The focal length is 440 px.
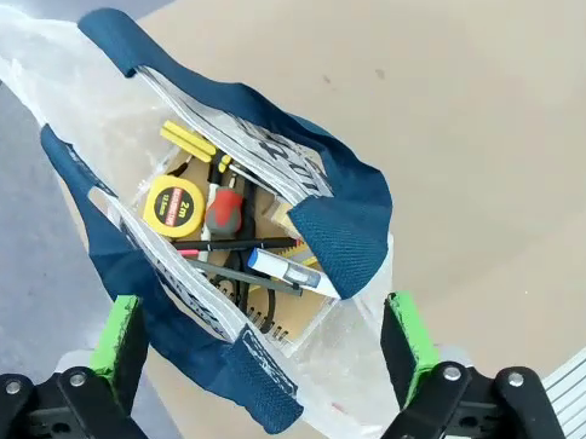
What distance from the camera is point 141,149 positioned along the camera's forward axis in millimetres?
452

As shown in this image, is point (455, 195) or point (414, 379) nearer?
point (414, 379)

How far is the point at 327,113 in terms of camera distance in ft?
1.49

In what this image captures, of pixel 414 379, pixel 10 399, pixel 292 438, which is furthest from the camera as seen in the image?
pixel 292 438

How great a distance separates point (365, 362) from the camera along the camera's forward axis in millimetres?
447

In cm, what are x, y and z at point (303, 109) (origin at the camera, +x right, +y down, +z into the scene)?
(1.1, -11.6, 45.5)

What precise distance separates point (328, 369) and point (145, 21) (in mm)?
444

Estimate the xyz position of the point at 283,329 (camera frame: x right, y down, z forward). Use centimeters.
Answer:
(-0.9, 11.5, 44.9)

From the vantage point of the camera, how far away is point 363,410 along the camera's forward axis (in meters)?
0.45

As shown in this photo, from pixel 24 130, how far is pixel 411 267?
1520 mm

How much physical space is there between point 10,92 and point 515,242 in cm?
173.2

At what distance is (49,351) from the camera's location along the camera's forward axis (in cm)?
137.7

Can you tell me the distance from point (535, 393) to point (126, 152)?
44.9 centimetres

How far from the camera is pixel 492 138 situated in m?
0.45

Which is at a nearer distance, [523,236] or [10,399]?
[10,399]

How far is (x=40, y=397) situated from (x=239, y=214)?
34.4 centimetres

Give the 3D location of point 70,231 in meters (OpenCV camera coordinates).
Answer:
(-0.768, 0.048, 1.387)

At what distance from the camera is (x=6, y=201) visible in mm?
1397

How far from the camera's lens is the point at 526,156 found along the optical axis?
450mm

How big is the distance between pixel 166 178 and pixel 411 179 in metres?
0.26

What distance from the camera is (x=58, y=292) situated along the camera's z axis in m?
1.38

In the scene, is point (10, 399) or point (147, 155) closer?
point (10, 399)

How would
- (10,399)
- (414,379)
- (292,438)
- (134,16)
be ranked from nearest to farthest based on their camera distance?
(10,399) → (414,379) → (292,438) → (134,16)
